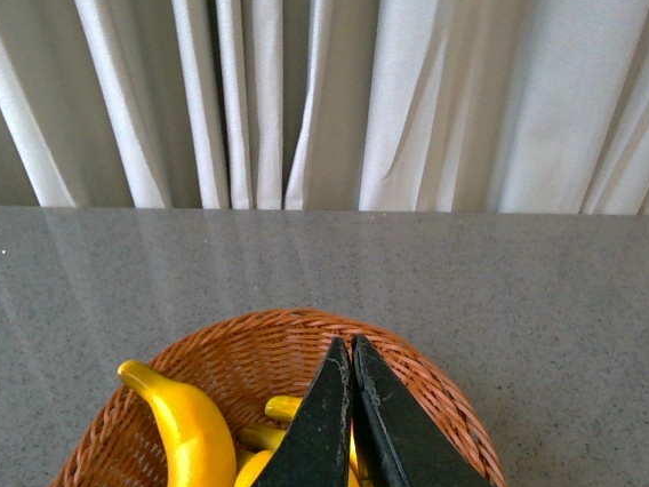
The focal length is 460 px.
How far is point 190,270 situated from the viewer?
498 mm

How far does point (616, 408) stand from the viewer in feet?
1.164

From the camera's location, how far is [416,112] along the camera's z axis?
1.693 feet

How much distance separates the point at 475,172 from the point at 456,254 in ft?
0.424

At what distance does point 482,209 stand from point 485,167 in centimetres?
6.3

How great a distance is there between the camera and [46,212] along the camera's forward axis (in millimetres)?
605

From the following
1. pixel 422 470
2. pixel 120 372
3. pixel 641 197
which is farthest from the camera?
pixel 641 197

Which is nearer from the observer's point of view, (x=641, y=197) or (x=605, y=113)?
(x=605, y=113)

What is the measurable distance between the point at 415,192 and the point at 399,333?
22.7cm

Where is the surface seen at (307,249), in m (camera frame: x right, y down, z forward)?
(-0.020, 0.007, 0.534)

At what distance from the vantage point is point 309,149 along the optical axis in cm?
54.6

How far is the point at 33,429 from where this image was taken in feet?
1.087

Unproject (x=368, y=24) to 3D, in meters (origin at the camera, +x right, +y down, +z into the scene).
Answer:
(0.047, -0.234, 0.487)

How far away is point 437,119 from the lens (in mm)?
520

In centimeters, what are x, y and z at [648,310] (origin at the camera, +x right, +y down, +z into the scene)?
(31.9, 6.6, 45.1)

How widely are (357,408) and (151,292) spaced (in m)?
0.425

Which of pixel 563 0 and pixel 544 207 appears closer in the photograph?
pixel 563 0

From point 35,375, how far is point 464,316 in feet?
1.265

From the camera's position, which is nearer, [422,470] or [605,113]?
[422,470]

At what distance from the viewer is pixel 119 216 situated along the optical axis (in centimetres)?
59.6

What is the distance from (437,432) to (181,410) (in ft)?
0.750

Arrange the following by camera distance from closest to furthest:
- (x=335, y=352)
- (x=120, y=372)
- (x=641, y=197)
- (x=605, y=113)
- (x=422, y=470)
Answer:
(x=422, y=470) → (x=335, y=352) → (x=120, y=372) → (x=605, y=113) → (x=641, y=197)

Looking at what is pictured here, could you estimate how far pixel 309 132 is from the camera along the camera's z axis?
0.530 meters
